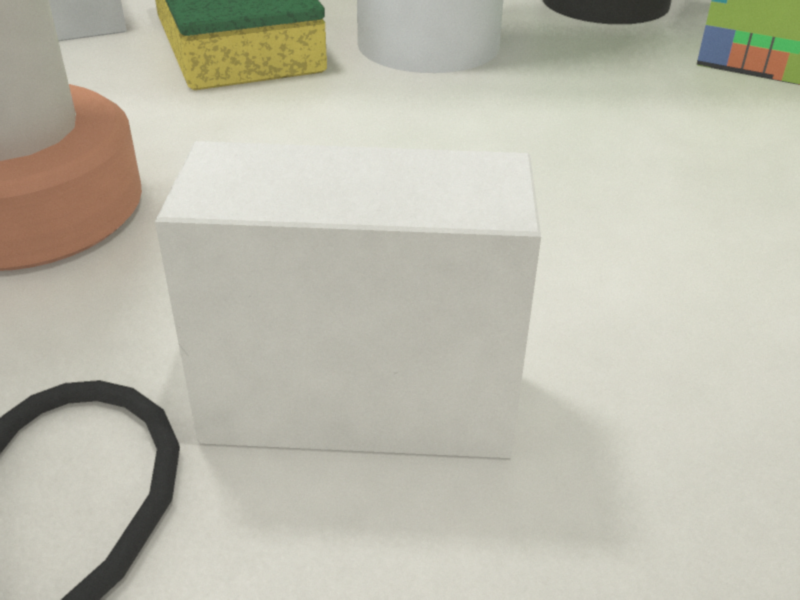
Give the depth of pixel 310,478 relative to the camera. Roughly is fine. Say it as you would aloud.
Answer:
Twenty-three centimetres
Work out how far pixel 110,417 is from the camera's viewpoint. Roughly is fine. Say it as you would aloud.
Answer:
Twenty-five centimetres
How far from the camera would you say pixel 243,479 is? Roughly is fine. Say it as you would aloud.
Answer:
Twenty-three centimetres
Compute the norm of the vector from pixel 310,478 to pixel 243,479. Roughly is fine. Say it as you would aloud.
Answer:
Two centimetres
